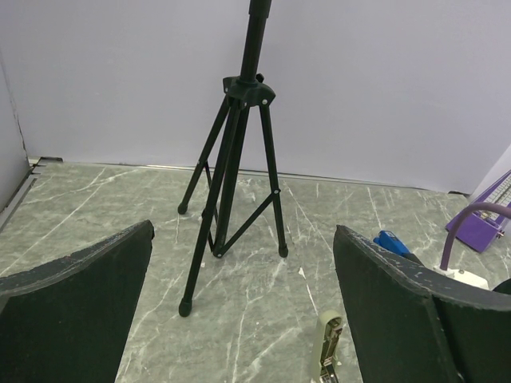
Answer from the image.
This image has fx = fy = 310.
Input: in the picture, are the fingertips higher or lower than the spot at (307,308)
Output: The fingertips are higher in the picture.
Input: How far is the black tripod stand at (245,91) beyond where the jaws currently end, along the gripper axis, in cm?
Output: Close to 24.1 centimeters.
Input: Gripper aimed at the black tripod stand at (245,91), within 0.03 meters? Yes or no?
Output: No.
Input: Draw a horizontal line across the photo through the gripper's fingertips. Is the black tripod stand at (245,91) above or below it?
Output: The black tripod stand at (245,91) appears above the gripper's fingertips in the photo.
